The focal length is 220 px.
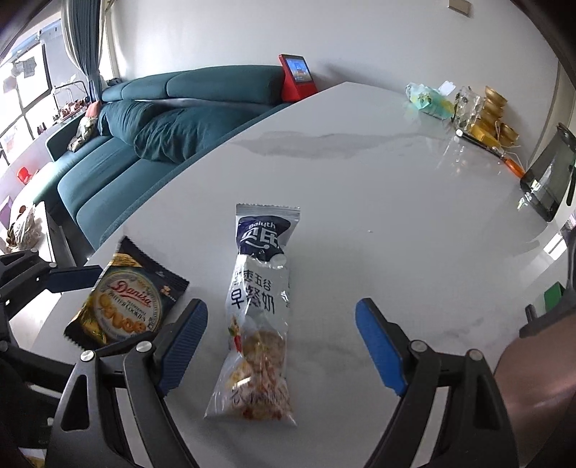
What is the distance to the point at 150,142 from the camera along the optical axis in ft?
2.813

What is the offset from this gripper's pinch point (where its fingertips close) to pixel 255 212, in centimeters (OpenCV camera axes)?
(-2.1, -5.7, 3.5)

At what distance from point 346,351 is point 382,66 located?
946mm

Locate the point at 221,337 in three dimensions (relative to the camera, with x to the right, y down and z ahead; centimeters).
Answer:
(-3.9, 6.2, 12.9)

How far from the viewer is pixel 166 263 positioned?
160 millimetres

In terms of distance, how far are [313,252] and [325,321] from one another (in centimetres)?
5.6

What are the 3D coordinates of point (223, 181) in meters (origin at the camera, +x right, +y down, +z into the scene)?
(-0.062, -0.062, 0.222)

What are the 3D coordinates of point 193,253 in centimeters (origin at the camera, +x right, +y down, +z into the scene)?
(-7.1, 1.1, 16.7)

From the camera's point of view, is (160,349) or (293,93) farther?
(293,93)

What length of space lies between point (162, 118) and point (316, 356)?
1.195 metres

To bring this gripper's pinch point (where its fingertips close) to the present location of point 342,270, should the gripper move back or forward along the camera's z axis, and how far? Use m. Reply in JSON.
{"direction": "forward", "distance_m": 0.032}

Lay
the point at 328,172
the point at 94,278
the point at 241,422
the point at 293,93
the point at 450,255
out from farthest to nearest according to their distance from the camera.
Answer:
1. the point at 293,93
2. the point at 328,172
3. the point at 450,255
4. the point at 94,278
5. the point at 241,422

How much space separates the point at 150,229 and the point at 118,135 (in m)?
1.490

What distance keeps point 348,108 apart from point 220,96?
2.233 ft

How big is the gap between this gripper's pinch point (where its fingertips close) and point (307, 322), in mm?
24

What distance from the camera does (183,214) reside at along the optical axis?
193 mm

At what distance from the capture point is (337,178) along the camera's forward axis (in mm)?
230

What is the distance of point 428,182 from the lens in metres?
0.240

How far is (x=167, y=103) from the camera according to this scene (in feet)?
3.189

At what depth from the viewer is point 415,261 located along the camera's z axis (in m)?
0.166

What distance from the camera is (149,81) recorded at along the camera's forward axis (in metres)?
0.967

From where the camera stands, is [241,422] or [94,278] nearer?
[241,422]

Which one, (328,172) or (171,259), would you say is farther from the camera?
(328,172)

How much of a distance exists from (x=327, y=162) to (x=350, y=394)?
23.5 cm

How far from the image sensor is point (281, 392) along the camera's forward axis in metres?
0.096

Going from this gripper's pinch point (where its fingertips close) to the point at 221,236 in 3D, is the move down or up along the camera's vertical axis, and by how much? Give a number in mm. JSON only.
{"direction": "up", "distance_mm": 39}

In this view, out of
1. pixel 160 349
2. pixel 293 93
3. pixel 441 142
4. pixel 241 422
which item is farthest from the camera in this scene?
pixel 293 93
